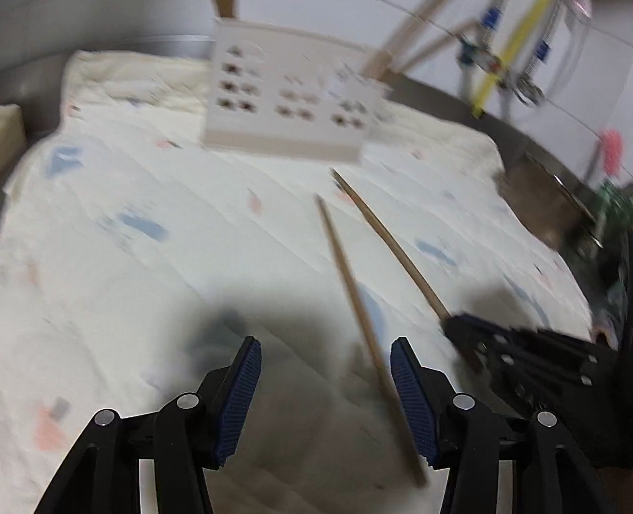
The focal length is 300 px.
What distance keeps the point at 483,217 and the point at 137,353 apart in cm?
40.7

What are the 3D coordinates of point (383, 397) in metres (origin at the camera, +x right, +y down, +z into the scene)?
(0.037, 0.079, 0.151)

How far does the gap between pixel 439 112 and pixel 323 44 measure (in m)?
0.295

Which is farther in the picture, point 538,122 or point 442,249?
point 538,122

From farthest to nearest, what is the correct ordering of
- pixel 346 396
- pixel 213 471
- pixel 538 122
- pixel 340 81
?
1. pixel 538 122
2. pixel 340 81
3. pixel 346 396
4. pixel 213 471

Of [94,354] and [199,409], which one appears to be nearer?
[199,409]

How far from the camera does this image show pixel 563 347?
0.140m

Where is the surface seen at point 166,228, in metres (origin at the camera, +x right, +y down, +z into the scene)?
(-0.110, -0.021, 0.198)

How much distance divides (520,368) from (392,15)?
1.512 ft

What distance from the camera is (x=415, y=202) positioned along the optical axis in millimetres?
322

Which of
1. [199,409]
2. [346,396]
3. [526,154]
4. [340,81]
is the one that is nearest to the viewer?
[199,409]

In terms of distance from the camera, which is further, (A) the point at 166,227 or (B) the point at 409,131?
(B) the point at 409,131

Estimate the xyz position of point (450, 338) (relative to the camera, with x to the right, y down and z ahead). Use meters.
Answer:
(0.095, 0.058, 0.190)

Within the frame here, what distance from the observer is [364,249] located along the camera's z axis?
9.41 inches

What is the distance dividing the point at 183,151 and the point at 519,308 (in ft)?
1.222

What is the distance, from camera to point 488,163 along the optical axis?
0.499 m

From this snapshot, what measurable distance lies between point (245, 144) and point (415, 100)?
0.958 ft

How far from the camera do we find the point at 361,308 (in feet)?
0.632

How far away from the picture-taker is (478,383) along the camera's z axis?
6.66 inches

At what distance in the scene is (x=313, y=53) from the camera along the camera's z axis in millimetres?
235

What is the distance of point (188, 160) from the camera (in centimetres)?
26.6

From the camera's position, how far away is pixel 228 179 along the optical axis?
25.9 cm

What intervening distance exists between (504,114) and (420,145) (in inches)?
9.97
